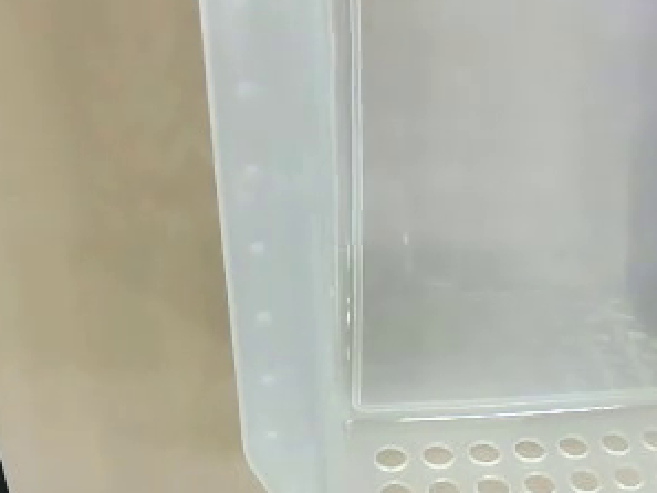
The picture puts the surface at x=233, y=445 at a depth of 8.4 inches.
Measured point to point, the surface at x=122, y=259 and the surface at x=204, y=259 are 0.8 inches apart.
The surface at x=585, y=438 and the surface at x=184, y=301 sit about 4.4 inches from each other.
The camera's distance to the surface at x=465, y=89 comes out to 6.6 inches.
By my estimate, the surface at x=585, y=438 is 8.1 inches from the camera.
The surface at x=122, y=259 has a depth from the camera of 7.2 inches.
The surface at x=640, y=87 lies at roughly 6.6 inches from the camera.
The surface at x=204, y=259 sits 7.3 inches from the camera.
